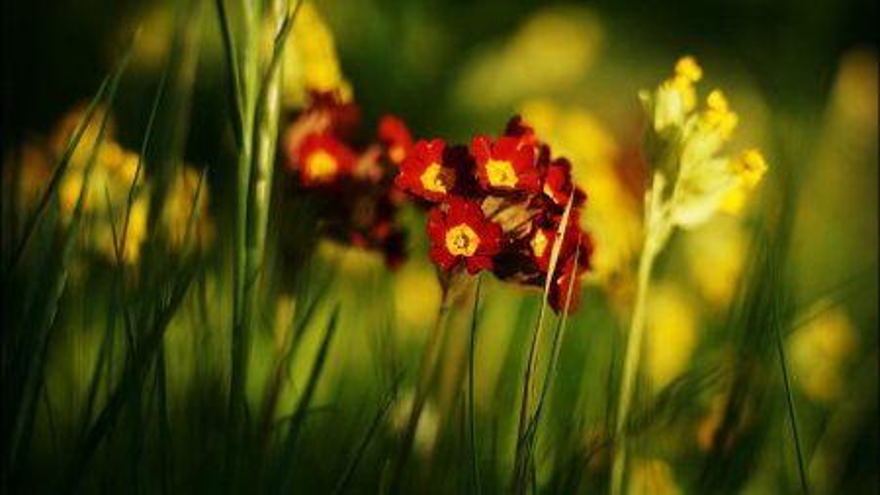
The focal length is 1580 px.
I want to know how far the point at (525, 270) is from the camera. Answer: 478 mm
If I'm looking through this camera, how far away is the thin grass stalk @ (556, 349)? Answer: 418 mm
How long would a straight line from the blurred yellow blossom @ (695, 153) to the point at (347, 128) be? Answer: 117 mm
